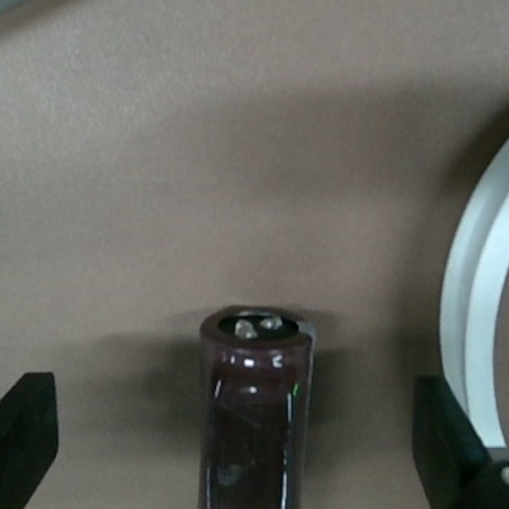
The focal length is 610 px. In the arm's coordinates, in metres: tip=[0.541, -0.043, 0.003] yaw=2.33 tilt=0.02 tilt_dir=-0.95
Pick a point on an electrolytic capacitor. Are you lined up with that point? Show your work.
Electrolytic capacitor: pixel (254, 423)
Where the gripper would land: (234, 408)
Error right in the image ≈ 0.006 m
Error up in the image ≈ 0.002 m
Image right, in the arm's axes = (cos(yaw), sin(yaw)) = (cos(2.33), sin(2.33)) = (-0.688, 0.725)
Image up, in the arm's axes = (-sin(yaw), cos(yaw)) = (-0.725, -0.688)
Move = error right · image right + error up · image up = 0.006 · (-0.688, 0.725) + 0.002 · (-0.725, -0.688) = (-0.006, 0.003) m
New position = tip + move = (0.541, -0.043) + (-0.006, 0.003) = (0.535, -0.040) m
Distance to move = √((-0.006)² + 0.003²) = 0.007 m
Lined up (within 0.02 m)? 0.007 < 0.02, so yes
